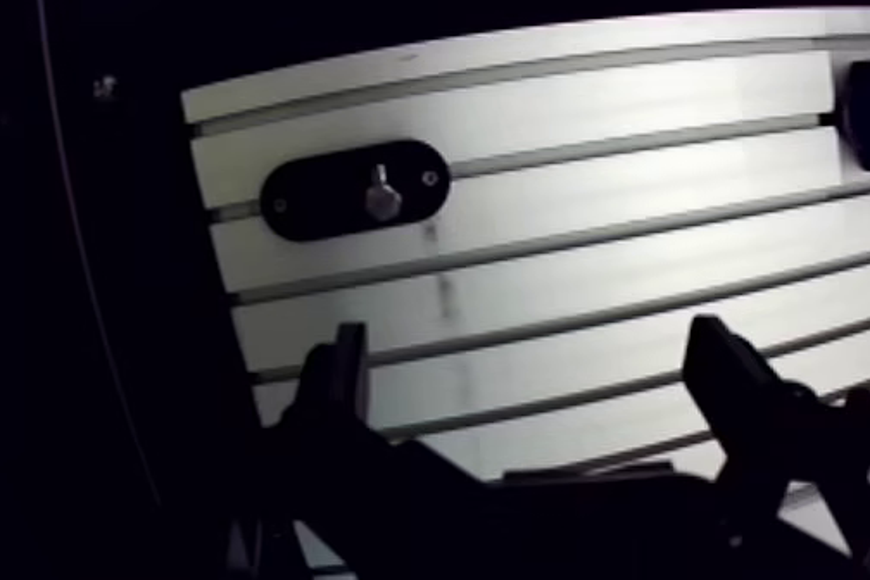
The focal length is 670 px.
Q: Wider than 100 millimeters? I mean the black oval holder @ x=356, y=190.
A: nope
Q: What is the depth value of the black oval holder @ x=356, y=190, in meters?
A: roughly 0.350 meters
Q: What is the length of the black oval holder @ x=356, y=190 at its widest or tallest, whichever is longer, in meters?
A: roughly 0.105 meters
